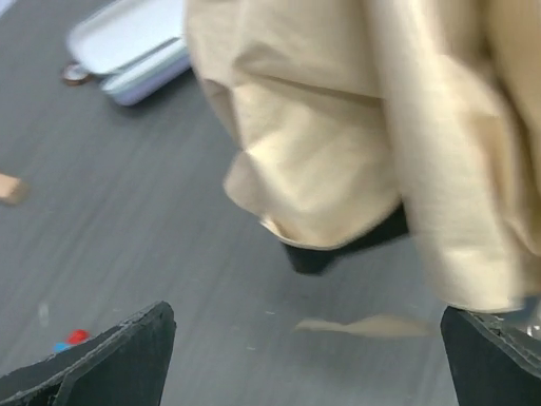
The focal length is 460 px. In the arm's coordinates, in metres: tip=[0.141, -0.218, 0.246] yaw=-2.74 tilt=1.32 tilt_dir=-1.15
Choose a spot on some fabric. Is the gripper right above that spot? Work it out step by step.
Fabric: pixel (426, 104)
Spot straight below the gripper: (349, 405)
Error right in the picture ≈ 0.035 m
Error up in the picture ≈ 0.036 m
Picture right, in the arm's axes = (cos(yaw), sin(yaw)) = (cos(-2.74), sin(-2.74)) = (-0.920, -0.391)
Picture up, in the arm's axes = (-sin(yaw), cos(yaw)) = (0.391, -0.920)
Move = error right * picture right + error up * picture up = 0.035 * (-0.920, -0.391) + 0.036 * (0.391, -0.920) = (-0.018, -0.047) m
Goal = tip + move = (0.141, -0.218) + (-0.018, -0.047) = (0.123, -0.265) m
Distance to move = sqrt((-0.018)^2 + (-0.047)^2) = 0.050 m
Lined up (within 0.02 m)? 0.050 >= 0.02, so no
